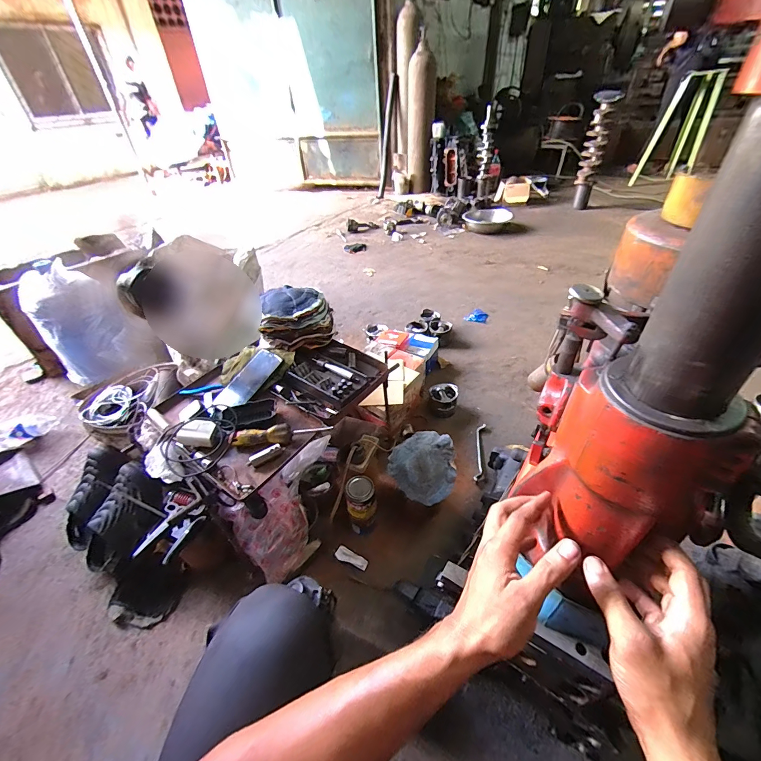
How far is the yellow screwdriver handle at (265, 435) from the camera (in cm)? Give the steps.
Edge pixels: (230, 438), (293, 434)
True size ≈ 12.2 cm
Size in the image = √((293 − 230)² + (438 − 434)²) = 63 px
Focal length ≈ 360 px
Depth = focal length × true size ÷ size in the image = 360 × 12.2 ÷ 63 = 69.7 cm
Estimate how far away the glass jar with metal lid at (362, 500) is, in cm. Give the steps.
Edge pixels: (358, 475), (364, 533)
True size ≈ 14.6 cm
Size in the image = √((364 − 358)² + (533 − 475)²) = 58 px
Depth = focal length × true size ÷ size in the image = 360 × 14.6 ÷ 58 = 90.6 cm
